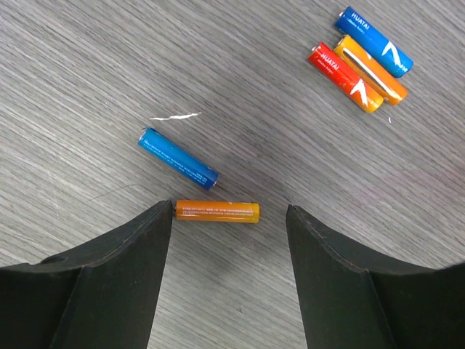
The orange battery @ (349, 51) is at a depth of 13.5 centimeters.
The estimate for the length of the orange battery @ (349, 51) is 4.3 centimeters.
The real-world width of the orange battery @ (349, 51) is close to 1.0 centimeters.
